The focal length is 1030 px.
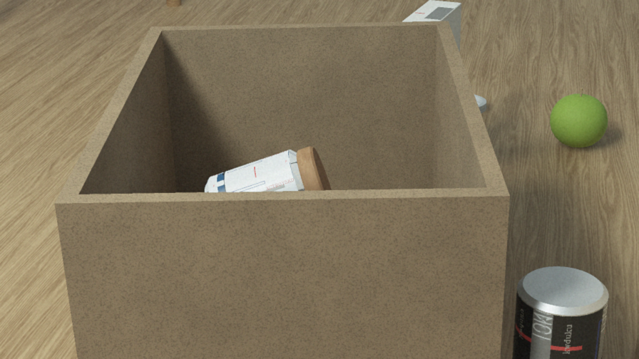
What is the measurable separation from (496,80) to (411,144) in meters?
0.476

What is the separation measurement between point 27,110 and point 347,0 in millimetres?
707

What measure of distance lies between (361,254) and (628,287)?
39.8 cm

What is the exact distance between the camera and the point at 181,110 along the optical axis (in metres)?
1.070

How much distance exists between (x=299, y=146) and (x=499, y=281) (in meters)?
0.420

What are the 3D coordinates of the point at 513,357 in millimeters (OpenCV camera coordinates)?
(148, 136, 785)

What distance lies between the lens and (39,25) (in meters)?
1.835

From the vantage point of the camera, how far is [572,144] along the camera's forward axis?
50.10 inches

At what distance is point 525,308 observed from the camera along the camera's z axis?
751 millimetres

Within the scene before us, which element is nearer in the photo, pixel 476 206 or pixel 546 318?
pixel 476 206

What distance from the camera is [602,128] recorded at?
126.3 cm

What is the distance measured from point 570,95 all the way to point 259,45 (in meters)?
0.442

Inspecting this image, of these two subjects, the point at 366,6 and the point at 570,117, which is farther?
the point at 366,6

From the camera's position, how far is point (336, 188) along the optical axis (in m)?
1.106

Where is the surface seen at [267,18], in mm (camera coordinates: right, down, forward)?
(-93, -287, 1840)

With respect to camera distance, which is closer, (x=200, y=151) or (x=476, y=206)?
(x=476, y=206)

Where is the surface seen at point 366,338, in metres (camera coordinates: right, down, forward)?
(0.033, 0.112, 0.726)

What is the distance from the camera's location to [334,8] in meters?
1.888

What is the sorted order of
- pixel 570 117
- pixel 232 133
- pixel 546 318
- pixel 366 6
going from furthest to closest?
pixel 366 6, pixel 570 117, pixel 232 133, pixel 546 318

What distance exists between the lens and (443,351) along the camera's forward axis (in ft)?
2.395

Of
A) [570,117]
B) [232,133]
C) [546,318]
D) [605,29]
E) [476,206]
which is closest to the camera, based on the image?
[476,206]

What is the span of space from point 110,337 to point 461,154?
312 mm

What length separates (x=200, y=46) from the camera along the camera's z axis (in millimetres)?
1040
